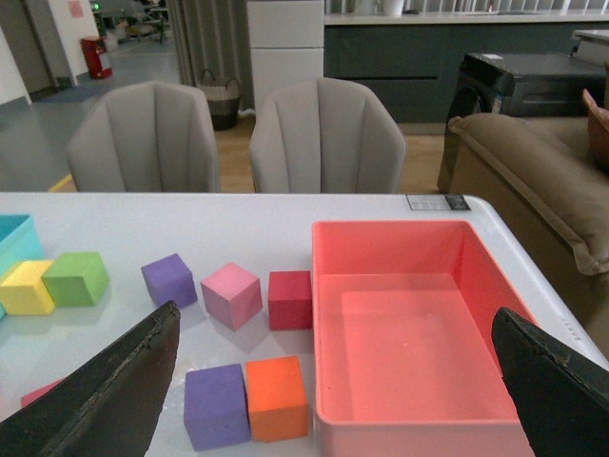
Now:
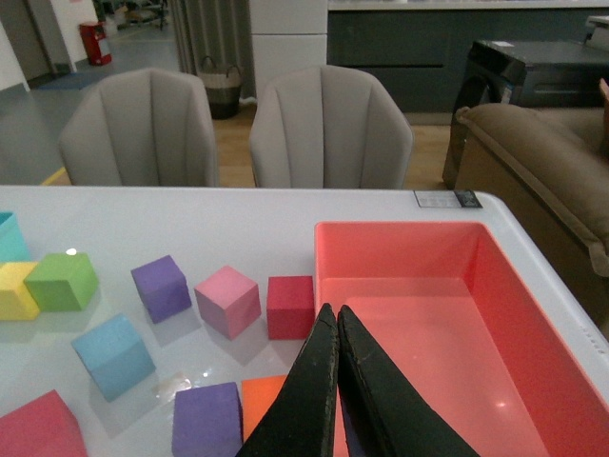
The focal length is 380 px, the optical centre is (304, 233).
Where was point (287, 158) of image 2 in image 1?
[286, 165]
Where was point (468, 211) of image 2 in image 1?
[456, 213]
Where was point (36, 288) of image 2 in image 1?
[52, 284]
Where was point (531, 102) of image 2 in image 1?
[520, 112]
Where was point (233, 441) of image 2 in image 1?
[239, 414]
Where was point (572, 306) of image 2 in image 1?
[552, 298]
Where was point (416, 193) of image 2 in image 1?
[408, 197]
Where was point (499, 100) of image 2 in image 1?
[489, 110]
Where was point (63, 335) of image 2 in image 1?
[77, 328]
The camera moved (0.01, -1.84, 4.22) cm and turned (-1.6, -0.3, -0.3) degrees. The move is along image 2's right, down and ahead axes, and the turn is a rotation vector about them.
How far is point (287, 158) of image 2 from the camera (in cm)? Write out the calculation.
Match in image 1: (286, 165)
Lens distortion: small
Corrected for the turn = (286, 165) rotated by (1.6, 0.3, 0.3) degrees = (288, 154)
Disparity in y = 154 - 158 = -4 px, too small to triangulate
Estimated depth ≈ 105.1 cm
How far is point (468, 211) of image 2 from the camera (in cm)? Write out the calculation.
Match in image 1: (456, 213)
Lens distortion: small
Corrected for the turn = (456, 213) rotated by (1.6, 0.3, 0.3) degrees = (459, 203)
Disparity in x = 459 - 468 = -9 px, too small to triangulate
Estimated depth ≈ 78.4 cm
